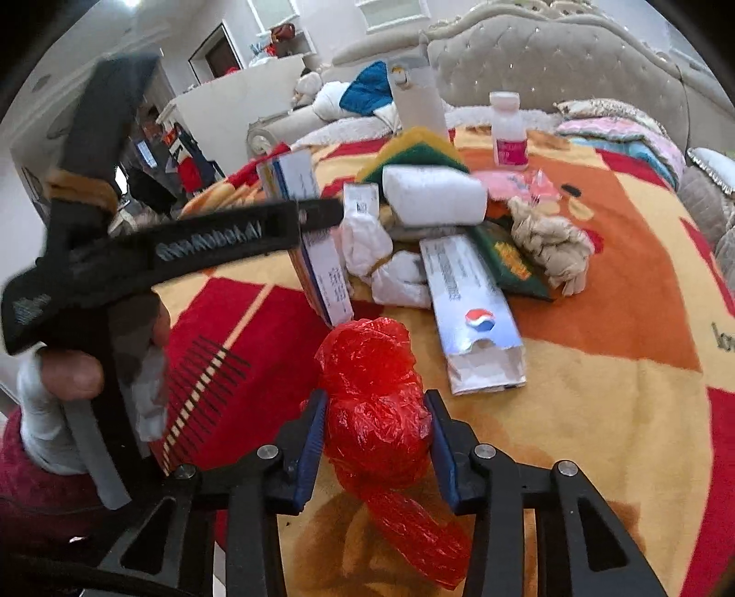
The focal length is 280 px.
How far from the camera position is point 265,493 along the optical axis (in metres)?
0.064

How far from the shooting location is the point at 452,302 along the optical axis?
0.537ft

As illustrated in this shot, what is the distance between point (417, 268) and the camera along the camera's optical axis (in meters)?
0.193

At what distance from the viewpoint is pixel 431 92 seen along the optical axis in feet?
0.876

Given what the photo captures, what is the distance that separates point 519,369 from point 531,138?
1.547 ft

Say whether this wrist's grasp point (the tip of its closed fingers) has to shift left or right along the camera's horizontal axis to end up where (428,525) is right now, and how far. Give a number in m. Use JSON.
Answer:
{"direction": "right", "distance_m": 0.023}

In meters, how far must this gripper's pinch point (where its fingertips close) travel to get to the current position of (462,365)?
0.051

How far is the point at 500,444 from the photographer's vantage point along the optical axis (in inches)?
4.87

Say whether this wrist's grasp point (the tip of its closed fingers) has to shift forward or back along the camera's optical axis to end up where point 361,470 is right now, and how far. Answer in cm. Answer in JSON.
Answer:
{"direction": "back", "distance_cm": 2.6}

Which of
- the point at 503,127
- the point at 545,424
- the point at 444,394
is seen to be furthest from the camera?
the point at 503,127

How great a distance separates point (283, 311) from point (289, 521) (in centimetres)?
16.7

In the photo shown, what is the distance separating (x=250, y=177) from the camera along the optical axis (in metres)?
0.554

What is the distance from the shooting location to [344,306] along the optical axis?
17.9 cm

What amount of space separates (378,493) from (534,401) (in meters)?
0.095

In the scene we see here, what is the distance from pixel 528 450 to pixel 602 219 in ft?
0.781

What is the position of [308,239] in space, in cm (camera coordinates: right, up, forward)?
(-3.3, 4.7, 14.5)

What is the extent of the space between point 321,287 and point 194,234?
9.6 centimetres

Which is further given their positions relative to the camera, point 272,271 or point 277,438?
point 272,271

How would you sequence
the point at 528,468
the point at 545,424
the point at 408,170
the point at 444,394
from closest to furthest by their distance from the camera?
the point at 528,468 < the point at 545,424 < the point at 444,394 < the point at 408,170

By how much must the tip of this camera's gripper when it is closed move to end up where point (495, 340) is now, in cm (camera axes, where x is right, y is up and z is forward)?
(6.6, 2.9, 1.2)

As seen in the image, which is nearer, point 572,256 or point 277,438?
point 277,438

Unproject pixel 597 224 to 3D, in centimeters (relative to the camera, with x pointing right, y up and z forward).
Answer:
(21.8, 9.8, 19.3)

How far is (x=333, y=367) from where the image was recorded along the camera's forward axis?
120 mm

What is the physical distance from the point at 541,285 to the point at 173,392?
0.318 metres

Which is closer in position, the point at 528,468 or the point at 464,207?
the point at 528,468

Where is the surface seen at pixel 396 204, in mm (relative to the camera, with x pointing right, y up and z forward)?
(17, 78, 170)

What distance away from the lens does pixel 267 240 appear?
8.9 centimetres
